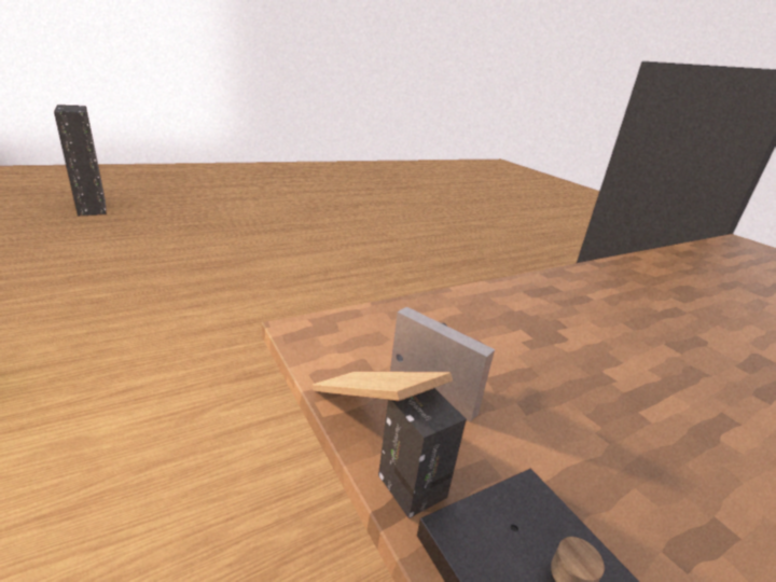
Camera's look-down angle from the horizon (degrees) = 27
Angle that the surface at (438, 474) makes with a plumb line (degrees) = 0
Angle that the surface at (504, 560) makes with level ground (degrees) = 0
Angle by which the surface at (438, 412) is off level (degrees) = 0
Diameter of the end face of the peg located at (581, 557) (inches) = 1.3
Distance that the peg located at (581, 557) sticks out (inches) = 0.9
